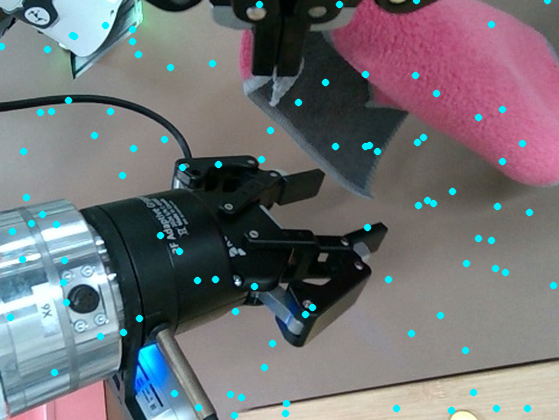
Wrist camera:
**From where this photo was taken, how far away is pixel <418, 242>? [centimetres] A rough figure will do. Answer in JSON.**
{"value_cm": 45}

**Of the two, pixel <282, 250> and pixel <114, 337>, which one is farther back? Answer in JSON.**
{"value": "pixel <282, 250>"}

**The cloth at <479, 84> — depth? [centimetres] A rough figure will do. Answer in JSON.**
{"value_cm": 24}

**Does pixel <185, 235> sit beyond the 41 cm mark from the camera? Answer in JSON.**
{"value": false}

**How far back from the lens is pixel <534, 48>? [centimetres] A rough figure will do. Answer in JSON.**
{"value_cm": 31}

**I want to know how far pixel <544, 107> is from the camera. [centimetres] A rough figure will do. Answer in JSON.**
{"value_cm": 27}

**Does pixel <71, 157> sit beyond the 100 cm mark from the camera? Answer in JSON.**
{"value": false}

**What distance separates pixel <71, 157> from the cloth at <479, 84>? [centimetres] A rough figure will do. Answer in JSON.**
{"value_cm": 75}

